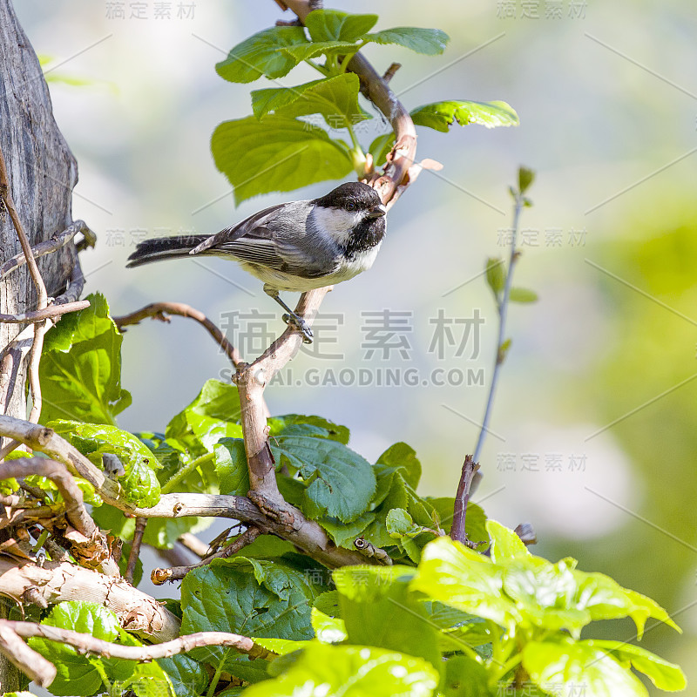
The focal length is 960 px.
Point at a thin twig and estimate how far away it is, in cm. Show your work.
Location: (501, 327)
Edges: (477, 460), (519, 193)
Size in pixels = sqrt((519 - 477)**2 + (460 - 193)**2) = 270 px
Real size ~ 11.7 cm
Distance = focal length * real size / size in pixels = 960 * 11.7 / 270 = 41.6 cm
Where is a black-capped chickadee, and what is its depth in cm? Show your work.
Location: (292, 244)
Edges: (128, 265), (384, 230)
Size in pixels = sqrt((384 - 128)**2 + (265 - 230)**2) = 258 px
Real size ~ 12.5 cm
Distance = focal length * real size / size in pixels = 960 * 12.5 / 258 = 46.5 cm
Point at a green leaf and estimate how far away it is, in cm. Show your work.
Location: (275, 156)
Edges: (213, 152), (350, 159)
Size in pixels = sqrt((350 - 213)**2 + (159 - 152)**2) = 137 px
Real size ~ 6.3 cm
Distance = focal length * real size / size in pixels = 960 * 6.3 / 137 = 44.1 cm
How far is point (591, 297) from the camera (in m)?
0.58
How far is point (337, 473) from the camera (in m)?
0.35
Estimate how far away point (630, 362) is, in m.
0.57
